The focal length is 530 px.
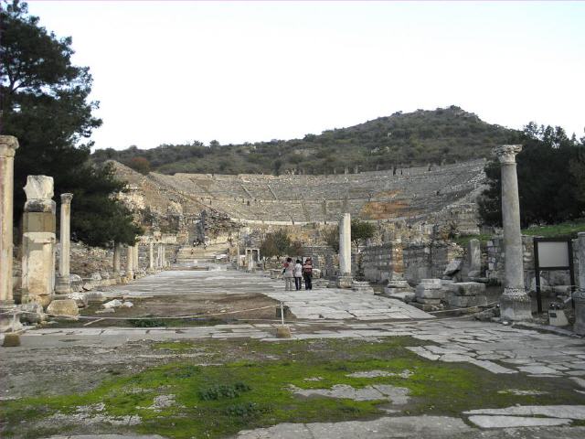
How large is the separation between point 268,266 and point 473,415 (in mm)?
39955

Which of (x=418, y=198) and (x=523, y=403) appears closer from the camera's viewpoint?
(x=523, y=403)

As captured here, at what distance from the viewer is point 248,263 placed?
42.9 m

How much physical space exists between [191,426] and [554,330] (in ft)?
23.7

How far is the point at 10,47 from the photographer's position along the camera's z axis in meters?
22.3

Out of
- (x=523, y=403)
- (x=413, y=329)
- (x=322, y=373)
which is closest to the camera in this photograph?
(x=523, y=403)

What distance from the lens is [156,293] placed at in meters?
19.3

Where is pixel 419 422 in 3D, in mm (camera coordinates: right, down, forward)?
(1013, 1621, 4219)

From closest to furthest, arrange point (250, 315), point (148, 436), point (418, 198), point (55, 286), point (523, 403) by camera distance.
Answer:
point (148, 436)
point (523, 403)
point (250, 315)
point (55, 286)
point (418, 198)

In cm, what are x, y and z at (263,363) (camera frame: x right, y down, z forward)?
(-35, 177, 647)

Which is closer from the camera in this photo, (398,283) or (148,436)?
(148,436)

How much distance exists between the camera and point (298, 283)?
1995 centimetres

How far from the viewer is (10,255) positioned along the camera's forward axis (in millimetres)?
9867

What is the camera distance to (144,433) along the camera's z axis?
12.8 ft

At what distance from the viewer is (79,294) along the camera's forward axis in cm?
1427

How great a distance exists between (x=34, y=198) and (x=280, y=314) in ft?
20.1

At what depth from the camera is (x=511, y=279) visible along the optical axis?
35.7 ft

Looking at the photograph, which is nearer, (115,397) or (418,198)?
(115,397)

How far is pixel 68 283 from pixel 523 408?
12340 mm

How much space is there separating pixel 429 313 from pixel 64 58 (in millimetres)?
20092

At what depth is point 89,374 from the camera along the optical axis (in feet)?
19.5

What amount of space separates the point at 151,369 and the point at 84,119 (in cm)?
2048

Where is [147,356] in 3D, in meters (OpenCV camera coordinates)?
(-1.95, 1.84, 7.09)
